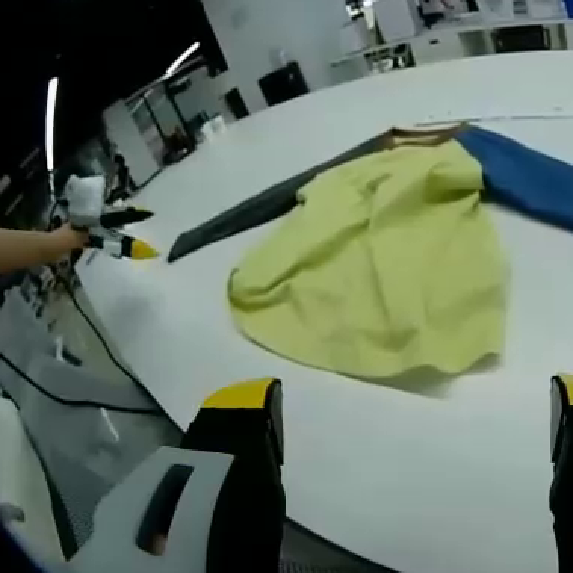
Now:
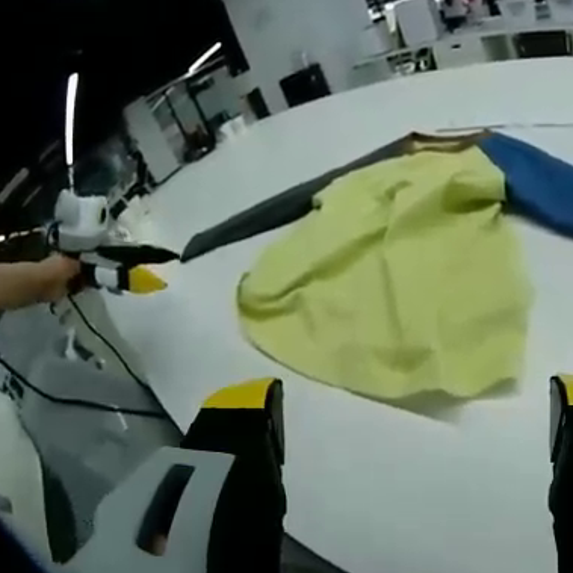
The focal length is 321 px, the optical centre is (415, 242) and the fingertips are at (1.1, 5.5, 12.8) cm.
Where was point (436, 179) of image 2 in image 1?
[416, 171]
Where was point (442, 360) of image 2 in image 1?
[428, 339]
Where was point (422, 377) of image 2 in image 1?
[410, 355]
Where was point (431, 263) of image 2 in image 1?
[414, 250]
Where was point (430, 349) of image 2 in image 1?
[416, 329]
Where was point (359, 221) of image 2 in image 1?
[342, 214]
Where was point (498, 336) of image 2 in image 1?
[481, 315]
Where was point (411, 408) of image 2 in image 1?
[401, 386]
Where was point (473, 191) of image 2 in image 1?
[452, 182]
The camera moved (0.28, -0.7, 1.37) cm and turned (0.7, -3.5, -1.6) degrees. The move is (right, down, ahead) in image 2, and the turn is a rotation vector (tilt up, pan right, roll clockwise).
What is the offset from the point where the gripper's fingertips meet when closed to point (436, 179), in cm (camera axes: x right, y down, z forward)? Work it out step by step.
Same point in image 1: (416, 171)
Lens distortion: small
Corrected for the turn = (416, 171) rotated by (-0.7, 3.5, 1.6) degrees = (438, 175)
Disparity in y = 175 - 179 = -4 px, too small to triangulate
Estimated depth ≈ 33.3 cm
Right of the camera ≈ 2.1 cm
Down from the camera ≈ -6.7 cm
Offset = (right, down, depth) - fingertips = (2.1, -6.7, 33.3) - (1.1, 5.5, 12.8) = (1.0, -12.2, 20.5) cm
Between the fingers? no
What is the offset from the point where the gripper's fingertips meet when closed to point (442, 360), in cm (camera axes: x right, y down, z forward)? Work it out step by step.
Same point in image 1: (428, 339)
Lens distortion: too large to triangulate
Estimated depth ≈ 19.6 cm
Right of the camera ≈ 1.7 cm
Down from the camera ≈ 7.6 cm
Offset = (right, down, depth) - fingertips = (1.7, 7.6, 19.6) - (1.1, 5.5, 12.8) = (0.6, 2.1, 6.8) cm
Between the fingers? no
